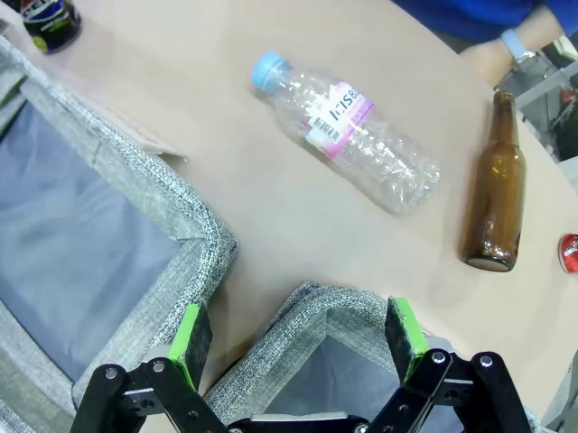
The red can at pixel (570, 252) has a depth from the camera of 29.4 cm.
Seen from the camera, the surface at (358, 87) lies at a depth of 29.1 cm.
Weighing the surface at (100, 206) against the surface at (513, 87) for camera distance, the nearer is the surface at (100, 206).
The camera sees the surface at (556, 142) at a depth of 136.1 cm.
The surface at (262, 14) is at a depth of 28.8 cm.
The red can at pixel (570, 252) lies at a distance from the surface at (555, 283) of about 4.3 cm.
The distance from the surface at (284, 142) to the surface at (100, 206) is 16.4 cm.
